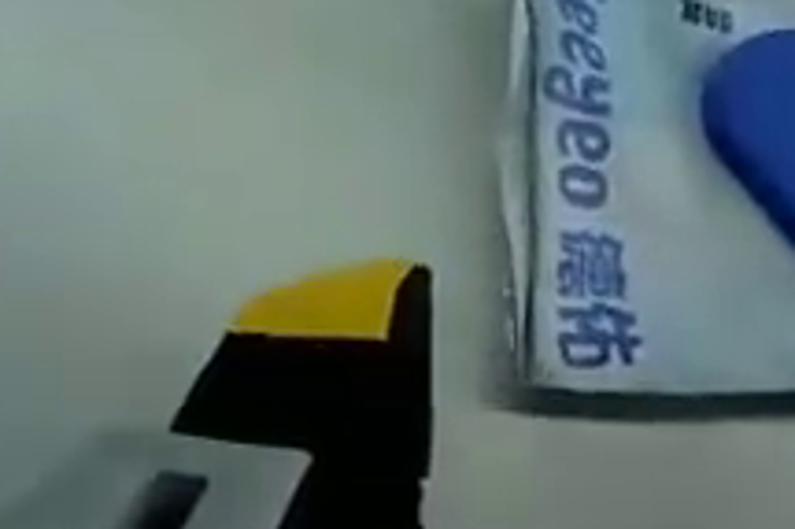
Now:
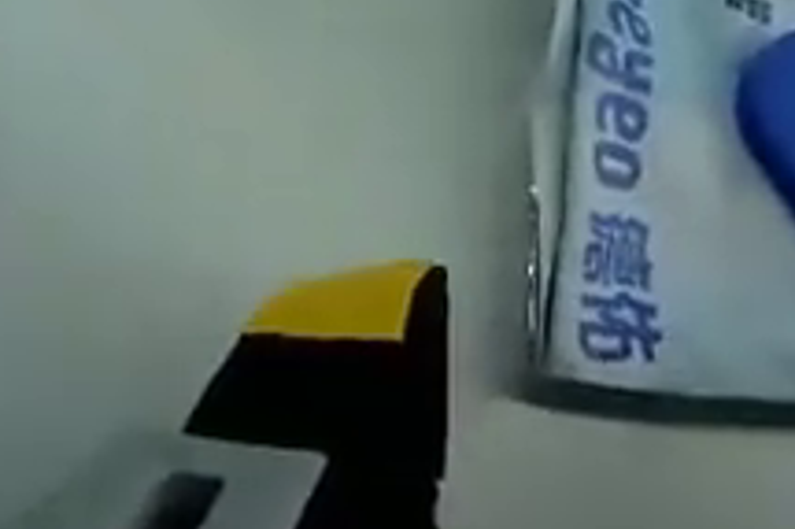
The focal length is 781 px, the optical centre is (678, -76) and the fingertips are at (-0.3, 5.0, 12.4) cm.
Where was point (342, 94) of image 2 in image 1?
[319, 139]
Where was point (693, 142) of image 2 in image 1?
[660, 156]
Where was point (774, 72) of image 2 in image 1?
[738, 78]
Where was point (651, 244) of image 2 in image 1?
[625, 256]
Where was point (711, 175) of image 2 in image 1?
[681, 185]
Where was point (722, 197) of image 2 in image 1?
[694, 205]
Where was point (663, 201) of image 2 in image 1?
[633, 215]
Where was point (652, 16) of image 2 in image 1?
[607, 42]
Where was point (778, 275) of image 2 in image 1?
[756, 274]
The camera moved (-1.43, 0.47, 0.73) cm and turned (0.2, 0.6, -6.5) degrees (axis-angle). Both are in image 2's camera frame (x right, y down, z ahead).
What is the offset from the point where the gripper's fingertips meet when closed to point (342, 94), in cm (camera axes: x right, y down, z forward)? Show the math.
Match in image 1: (319, 139)
Lens distortion: too large to triangulate
Depth by eye: about 13.8 cm
Right of the camera: about -6.5 cm
Down from the camera: about 3.3 cm
Offset = (right, down, depth) - fingertips = (-6.5, 3.3, 13.8) - (-0.3, 5.0, 12.4) = (-6.2, -1.7, 1.4) cm
Is that point where the fingertips would close? no
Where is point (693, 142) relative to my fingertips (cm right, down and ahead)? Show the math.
Match in image 1: (660, 156)
Lens distortion: small
Corrected for the turn = (660, 156) rotated by (-0.2, -0.6, 6.5) degrees = (625, 155)
Parallax in x = 625 - 693 = -68 px
Pixels from centre = 625 - 678 = -53 px
Depth = (focal length * move right - pixels from centre * move ahead) / parallax = (781 * (-1.43) - (-53) * 0.73) / (-68) = (-1116.83 - (-38.69)) / (-68) = -1078.14 / (-68) = 15.9 cm
Right of the camera: about 0.3 cm
Down from the camera: about 4.6 cm
Offset = (right, down, depth) - fingertips = (0.3, 4.6, 15.9) - (-0.3, 5.0, 12.4) = (0.6, -0.4, 3.5) cm
Is that point where the fingertips would close? no
